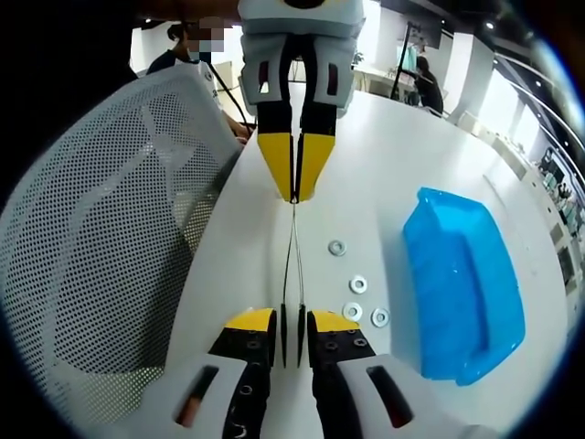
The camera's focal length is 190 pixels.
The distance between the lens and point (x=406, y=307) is 5.2 inches.
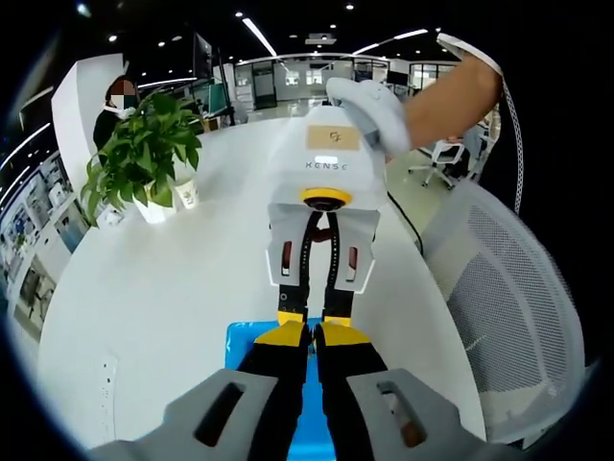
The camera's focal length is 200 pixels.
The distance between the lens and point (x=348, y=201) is 4.0 inches.
